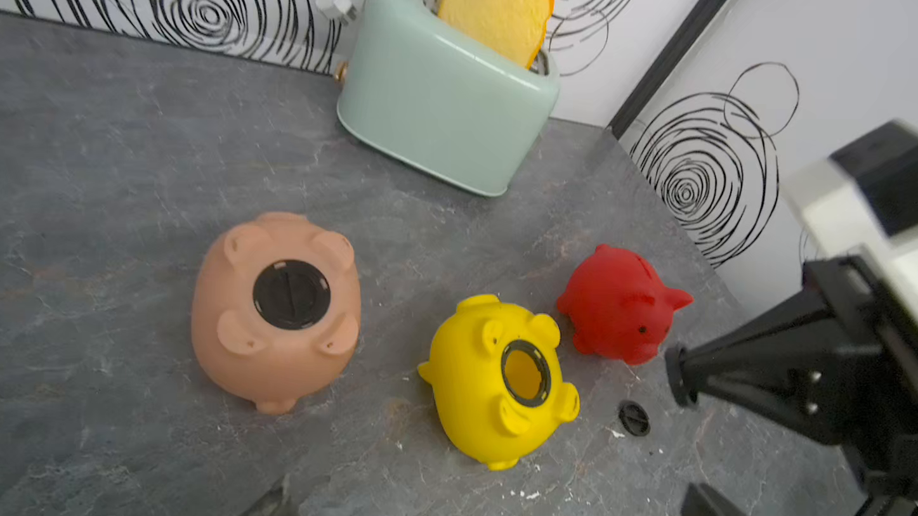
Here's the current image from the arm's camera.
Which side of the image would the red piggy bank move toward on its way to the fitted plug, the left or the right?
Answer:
left
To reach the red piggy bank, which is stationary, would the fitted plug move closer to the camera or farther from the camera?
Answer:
farther
